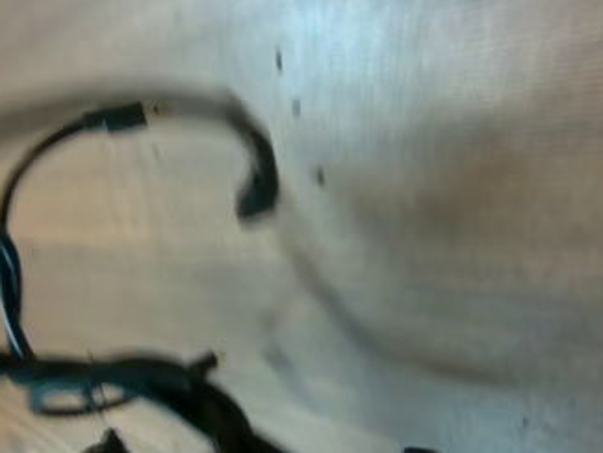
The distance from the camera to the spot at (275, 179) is 286mm.
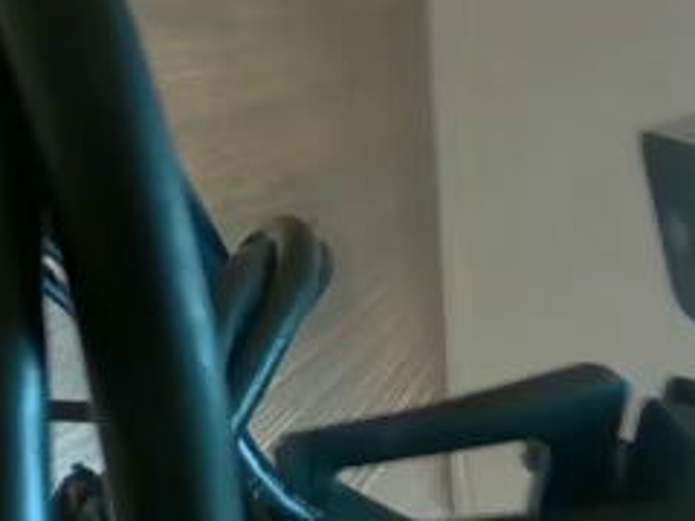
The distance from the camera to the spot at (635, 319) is 870mm.
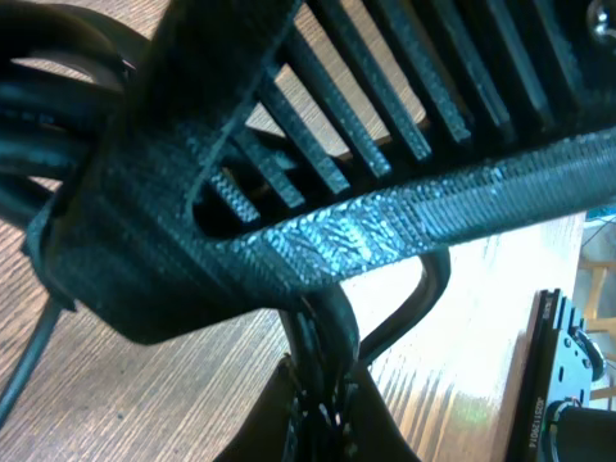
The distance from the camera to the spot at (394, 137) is 49mm.
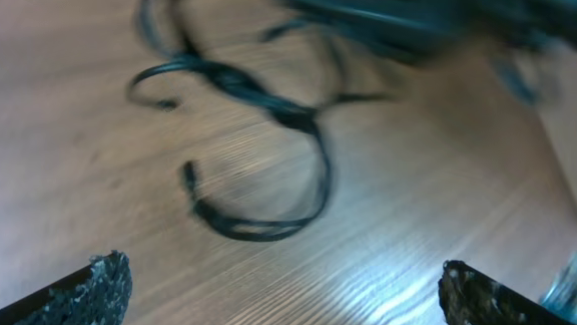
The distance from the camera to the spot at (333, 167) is 421mm.
